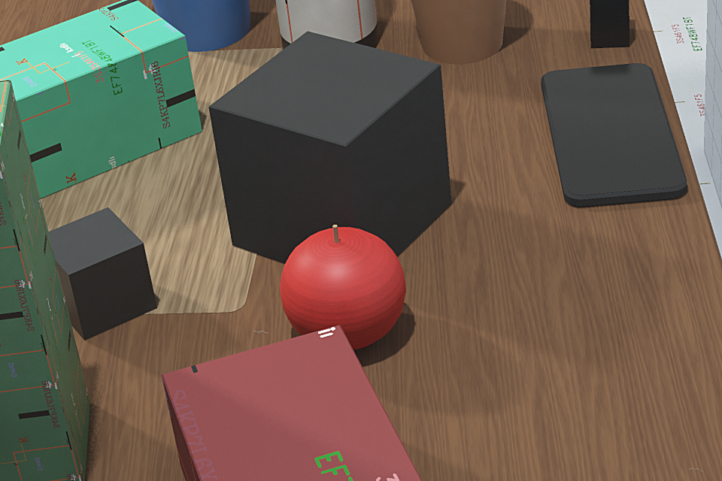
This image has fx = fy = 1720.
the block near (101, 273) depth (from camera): 93 centimeters
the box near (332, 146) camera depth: 91 centimeters
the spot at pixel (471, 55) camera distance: 115 centimeters
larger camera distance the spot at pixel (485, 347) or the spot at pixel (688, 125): The spot at pixel (688, 125)
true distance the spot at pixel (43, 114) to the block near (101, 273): 15 centimeters
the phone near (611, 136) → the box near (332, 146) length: 22 centimeters
